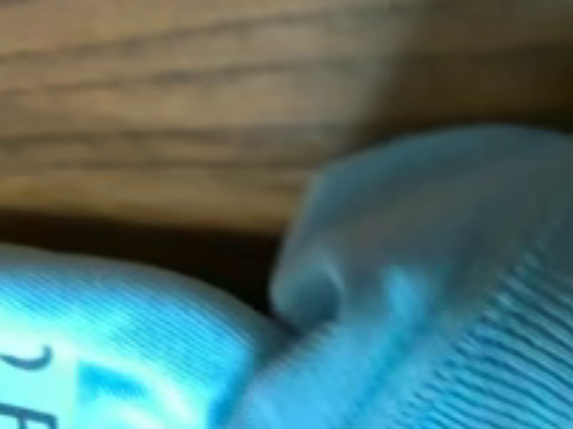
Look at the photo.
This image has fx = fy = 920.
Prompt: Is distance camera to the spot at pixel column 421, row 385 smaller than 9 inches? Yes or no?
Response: yes

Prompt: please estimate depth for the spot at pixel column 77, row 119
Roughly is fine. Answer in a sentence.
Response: The depth of the spot at pixel column 77, row 119 is 6 inches.

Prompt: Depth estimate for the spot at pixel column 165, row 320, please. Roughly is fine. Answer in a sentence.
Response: The spot at pixel column 165, row 320 appears at a camera distance of 5 inches.

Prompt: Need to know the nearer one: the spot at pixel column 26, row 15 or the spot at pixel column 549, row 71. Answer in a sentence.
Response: Of the spot at pixel column 26, row 15 and the spot at pixel column 549, row 71, the lower depth value goes to the spot at pixel column 549, row 71.

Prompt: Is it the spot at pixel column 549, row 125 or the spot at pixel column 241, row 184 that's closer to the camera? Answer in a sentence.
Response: Looking at the spot at pixel column 549, row 125 and the spot at pixel column 241, row 184, the camera sits closer to the spot at pixel column 549, row 125.

